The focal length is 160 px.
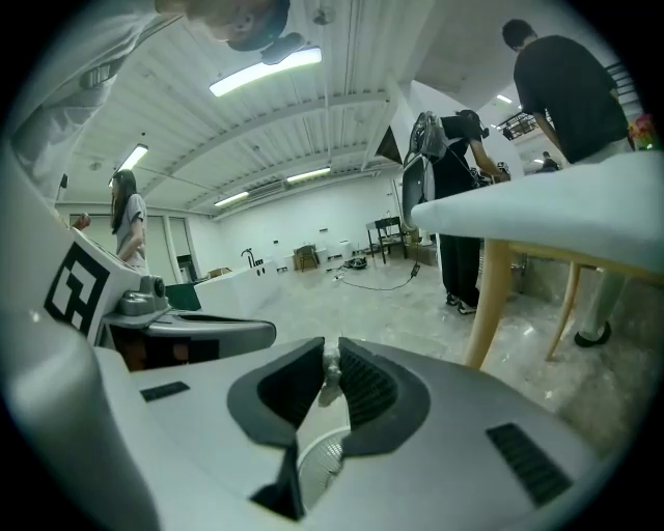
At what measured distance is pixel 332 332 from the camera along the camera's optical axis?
115.4 cm

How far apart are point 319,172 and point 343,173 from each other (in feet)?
3.34

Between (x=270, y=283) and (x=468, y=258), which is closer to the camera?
(x=468, y=258)

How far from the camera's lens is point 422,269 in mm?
2065

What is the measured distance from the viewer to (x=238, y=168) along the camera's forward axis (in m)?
3.02

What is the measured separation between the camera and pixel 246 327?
0.11m

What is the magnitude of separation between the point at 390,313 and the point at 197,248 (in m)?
5.45

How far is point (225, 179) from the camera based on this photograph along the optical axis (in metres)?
3.29

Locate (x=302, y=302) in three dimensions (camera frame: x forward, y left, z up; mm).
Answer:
(1937, 354, -503)

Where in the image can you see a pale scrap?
(330, 375)

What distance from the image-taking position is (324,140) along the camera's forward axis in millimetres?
2901

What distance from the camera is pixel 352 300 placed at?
1.68 meters

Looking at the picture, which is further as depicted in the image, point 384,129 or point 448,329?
point 384,129

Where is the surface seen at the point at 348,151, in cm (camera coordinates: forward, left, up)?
(334.9, -43.4, 271.3)

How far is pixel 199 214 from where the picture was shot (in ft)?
13.59

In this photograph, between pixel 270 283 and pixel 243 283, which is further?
pixel 270 283

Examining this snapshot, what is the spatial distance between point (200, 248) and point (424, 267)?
5872mm

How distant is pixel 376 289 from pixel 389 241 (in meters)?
1.63
